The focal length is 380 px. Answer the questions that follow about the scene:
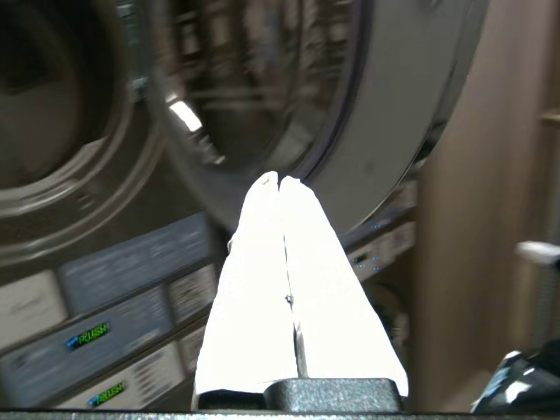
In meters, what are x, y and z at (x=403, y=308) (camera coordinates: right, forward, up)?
(0.425, 1.375, -0.345)

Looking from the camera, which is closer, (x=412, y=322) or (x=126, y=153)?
(x=126, y=153)

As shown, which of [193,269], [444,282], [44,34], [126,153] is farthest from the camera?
[444,282]

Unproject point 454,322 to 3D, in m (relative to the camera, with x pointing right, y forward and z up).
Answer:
(0.703, 1.616, -0.456)

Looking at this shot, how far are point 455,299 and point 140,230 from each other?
133.7cm

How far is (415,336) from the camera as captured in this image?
150.1cm

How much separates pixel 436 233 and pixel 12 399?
1.261 m

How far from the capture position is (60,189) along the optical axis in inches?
22.85

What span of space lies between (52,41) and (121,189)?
246 mm

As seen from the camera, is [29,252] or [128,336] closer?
[29,252]

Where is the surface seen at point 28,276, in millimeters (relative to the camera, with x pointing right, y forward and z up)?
(-381, 544, -101)

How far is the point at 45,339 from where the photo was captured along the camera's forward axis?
1.886 feet

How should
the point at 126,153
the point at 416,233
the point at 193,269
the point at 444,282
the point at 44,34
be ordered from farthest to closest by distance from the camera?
the point at 444,282 > the point at 416,233 > the point at 193,269 > the point at 126,153 > the point at 44,34

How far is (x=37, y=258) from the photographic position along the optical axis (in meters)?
0.554

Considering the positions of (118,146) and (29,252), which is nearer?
(29,252)

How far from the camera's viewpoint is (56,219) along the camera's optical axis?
0.579m

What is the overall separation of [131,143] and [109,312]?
29.6 centimetres

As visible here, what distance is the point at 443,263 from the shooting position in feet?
4.719

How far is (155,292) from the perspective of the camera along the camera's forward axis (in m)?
0.704

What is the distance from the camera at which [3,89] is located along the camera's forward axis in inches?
20.12

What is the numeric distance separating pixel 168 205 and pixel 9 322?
1.024 feet

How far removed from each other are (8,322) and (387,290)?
104.2 cm

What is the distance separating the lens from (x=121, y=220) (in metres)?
0.637
